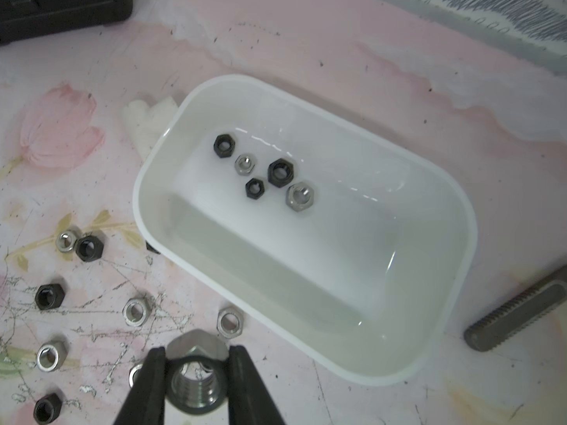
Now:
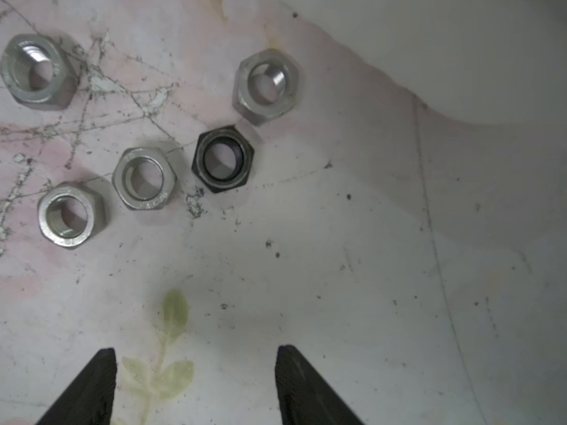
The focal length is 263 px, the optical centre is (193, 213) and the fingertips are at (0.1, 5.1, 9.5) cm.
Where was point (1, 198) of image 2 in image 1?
[112, 363]
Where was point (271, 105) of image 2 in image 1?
[231, 333]
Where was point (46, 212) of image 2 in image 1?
[131, 373]
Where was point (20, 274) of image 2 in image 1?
[114, 403]
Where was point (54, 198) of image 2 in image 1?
[136, 369]
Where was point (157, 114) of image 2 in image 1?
[183, 328]
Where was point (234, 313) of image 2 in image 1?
out of view
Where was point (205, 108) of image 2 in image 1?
[205, 326]
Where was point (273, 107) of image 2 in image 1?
[231, 335]
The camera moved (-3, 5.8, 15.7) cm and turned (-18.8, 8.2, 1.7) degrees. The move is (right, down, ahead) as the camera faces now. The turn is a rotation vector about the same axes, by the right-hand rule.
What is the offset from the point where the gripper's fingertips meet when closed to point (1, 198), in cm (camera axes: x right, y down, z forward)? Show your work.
Same point in image 1: (112, 363)
Lens distortion: small
Without the rotation = (112, 363) rotated by (18.8, -8.2, -1.7) degrees = (84, 271)
Disparity in x = 84 − 1 = 83 px
Pixels from centre = 84 − 193 = -109 px
Depth = (focal length × move right − pixels from centre × move ahead) / disparity = (263 × (-3) − (-109) × 15.7) / 83 = (-789 − (-1711.3)) / 83 = 922.3 / 83 = 11.1 cm
Right of the camera = (x − centre x) × depth / focal length = (1 − 193) × 11.1 / 263 = -8.1 cm
Down from the camera = (y − centre y) × depth / focal length = (198 − 213) × 11.1 / 263 = -0.6 cm
From the fingertips = (right, down, depth) − fingertips = (-8.1, -0.6, 11.1) − (0.1, 5.1, 9.5) = (-8.2, -5.7, 1.6) cm
Would the fingertips close on that exact spot? no
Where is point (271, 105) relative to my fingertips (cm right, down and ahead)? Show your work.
Same point in image 1: (231, 333)
Lens distortion: small, but non-square pixels can throw off triangulation
Estimated depth ≈ 10.5 cm
Right of the camera ≈ 3.1 cm
Down from the camera ≈ -4.0 cm
From the fingertips = (right, down, depth) − fingertips = (3.1, -4.0, 10.5) − (0.1, 5.1, 9.5) = (3.0, -9.1, 1.0) cm
Would the fingertips close on that exact spot? no
